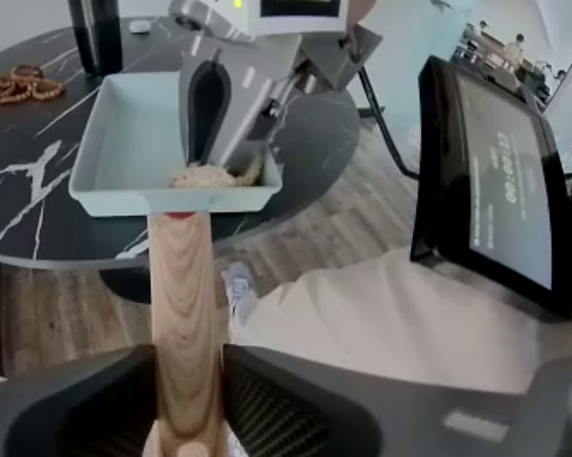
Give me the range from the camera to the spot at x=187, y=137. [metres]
0.194 m
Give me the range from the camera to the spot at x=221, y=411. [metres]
0.090 m
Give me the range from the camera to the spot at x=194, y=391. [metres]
0.089 m
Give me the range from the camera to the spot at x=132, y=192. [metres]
0.156 m
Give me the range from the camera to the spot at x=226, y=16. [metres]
0.096 m
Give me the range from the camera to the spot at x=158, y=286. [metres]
0.103 m
